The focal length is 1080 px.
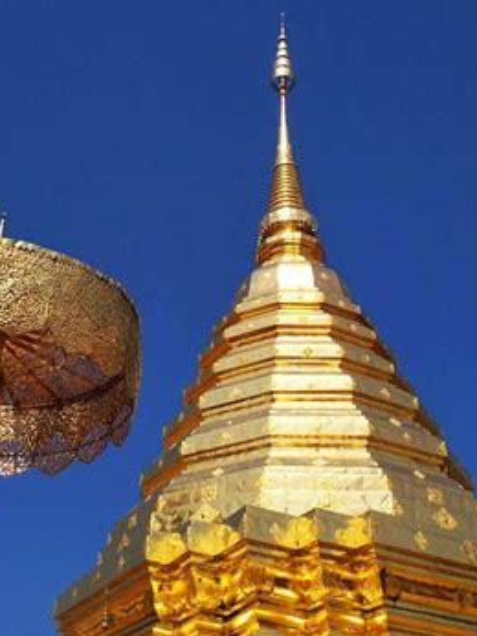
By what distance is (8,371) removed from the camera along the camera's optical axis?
282 inches

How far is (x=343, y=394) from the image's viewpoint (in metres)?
13.9

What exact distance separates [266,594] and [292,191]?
897 centimetres

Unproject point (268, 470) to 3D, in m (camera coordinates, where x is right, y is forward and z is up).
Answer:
(0.34, 12.41, -1.74)

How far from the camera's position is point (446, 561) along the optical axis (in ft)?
37.9

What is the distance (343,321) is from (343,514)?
14.8ft

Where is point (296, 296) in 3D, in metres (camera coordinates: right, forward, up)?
(0.83, 15.70, 0.32)

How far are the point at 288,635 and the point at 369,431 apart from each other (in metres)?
3.04

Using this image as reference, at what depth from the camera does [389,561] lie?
36.8 feet

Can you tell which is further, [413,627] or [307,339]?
[307,339]

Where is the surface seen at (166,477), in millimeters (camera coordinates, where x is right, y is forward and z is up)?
(-943, 14082, -2074)

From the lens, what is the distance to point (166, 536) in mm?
11486

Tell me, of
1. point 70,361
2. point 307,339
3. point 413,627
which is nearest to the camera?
point 70,361

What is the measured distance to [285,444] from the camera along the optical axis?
13.0 meters

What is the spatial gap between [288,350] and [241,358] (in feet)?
2.33

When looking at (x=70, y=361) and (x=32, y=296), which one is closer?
(x=32, y=296)

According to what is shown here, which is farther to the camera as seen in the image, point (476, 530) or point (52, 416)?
point (476, 530)

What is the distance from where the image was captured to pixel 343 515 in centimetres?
1141

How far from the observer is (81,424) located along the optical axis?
25.1ft

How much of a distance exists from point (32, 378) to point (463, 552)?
6.21 metres

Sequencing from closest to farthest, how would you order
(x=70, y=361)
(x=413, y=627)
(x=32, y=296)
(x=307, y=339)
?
(x=32, y=296) → (x=70, y=361) → (x=413, y=627) → (x=307, y=339)

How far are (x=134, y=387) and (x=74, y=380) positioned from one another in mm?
463

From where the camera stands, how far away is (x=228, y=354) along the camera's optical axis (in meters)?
15.4
